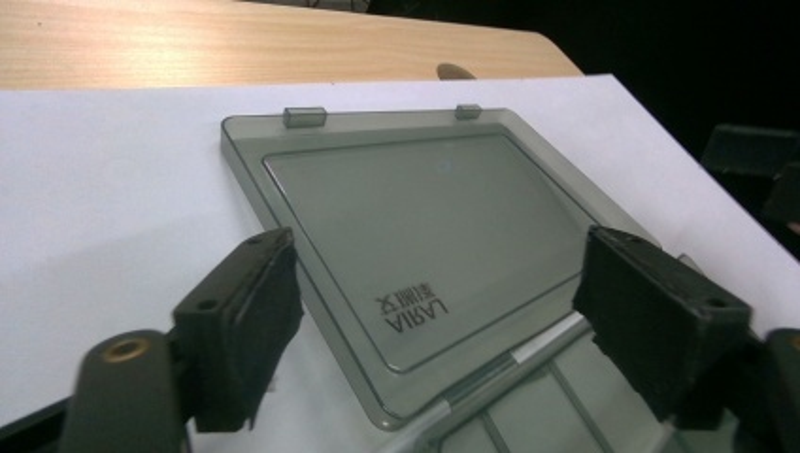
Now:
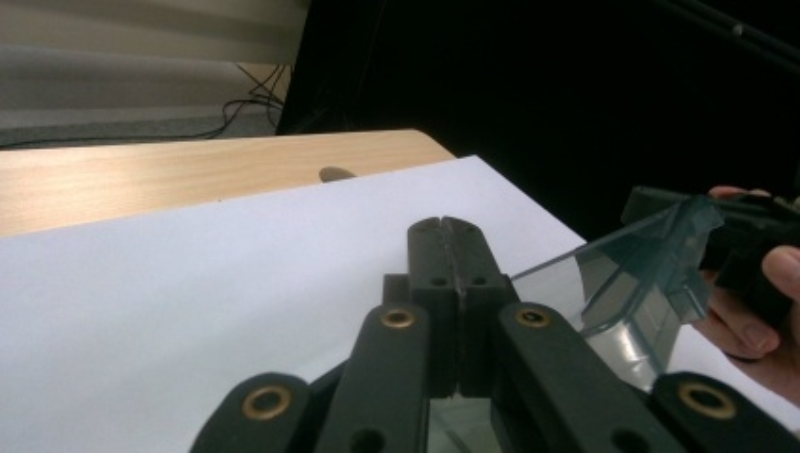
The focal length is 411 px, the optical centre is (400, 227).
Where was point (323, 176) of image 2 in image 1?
[440, 73]
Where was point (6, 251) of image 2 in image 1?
[90, 109]
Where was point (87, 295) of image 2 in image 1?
[183, 179]
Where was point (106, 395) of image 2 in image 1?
hidden
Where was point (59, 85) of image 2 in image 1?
out of view
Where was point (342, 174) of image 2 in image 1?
[460, 74]
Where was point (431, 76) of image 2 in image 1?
out of view
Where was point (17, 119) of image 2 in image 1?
out of view
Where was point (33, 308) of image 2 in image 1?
[120, 187]
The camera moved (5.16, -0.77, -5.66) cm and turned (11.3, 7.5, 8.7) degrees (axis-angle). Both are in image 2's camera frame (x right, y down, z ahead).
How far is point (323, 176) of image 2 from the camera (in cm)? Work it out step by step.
In image 1: (440, 73)
Lens distortion: small
With the camera's turn undone = (440, 73) rotated by (-11.3, -7.5, -8.7) degrees = (369, 160)
Disparity in x = 369 − 323 = 46 px
Pixels from centre = 369 − 400 = -31 px
Depth = (focal length × move right − pixels from centre × move ahead) ÷ disparity = (411 × 5.16 − (-31) × (-5.66)) ÷ 46 = (2120.76 − 175.46) ÷ 46 = 1945.3 ÷ 46 = 42.3 cm
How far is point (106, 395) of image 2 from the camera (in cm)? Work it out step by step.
In image 1: hidden, so can't triangulate
Estimated depth ≈ 17.1 cm
